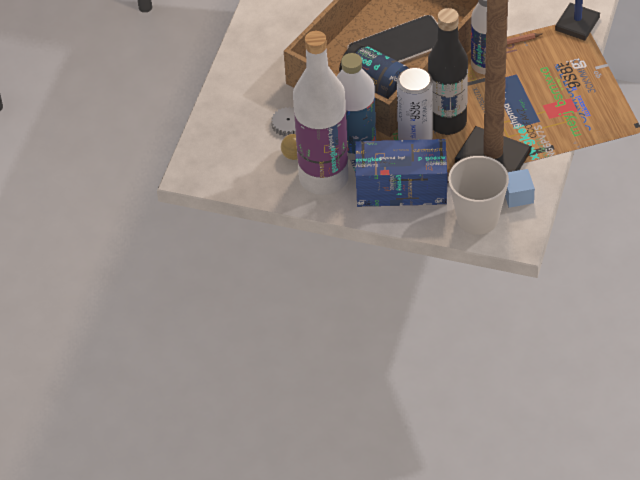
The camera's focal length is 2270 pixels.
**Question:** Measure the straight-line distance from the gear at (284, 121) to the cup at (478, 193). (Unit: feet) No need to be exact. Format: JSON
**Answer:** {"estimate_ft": 1}

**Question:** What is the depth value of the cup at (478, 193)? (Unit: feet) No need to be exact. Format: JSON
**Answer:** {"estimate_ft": 11}

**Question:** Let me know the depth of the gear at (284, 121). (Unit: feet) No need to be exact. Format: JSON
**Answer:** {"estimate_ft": 12}

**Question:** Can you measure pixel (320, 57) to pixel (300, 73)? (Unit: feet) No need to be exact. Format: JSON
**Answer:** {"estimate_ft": 1}

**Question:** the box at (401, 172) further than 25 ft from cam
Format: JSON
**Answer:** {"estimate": false}

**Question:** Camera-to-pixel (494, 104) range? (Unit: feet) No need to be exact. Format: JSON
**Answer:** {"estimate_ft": 11}

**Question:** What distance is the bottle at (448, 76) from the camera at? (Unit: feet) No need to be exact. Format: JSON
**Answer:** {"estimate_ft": 11}

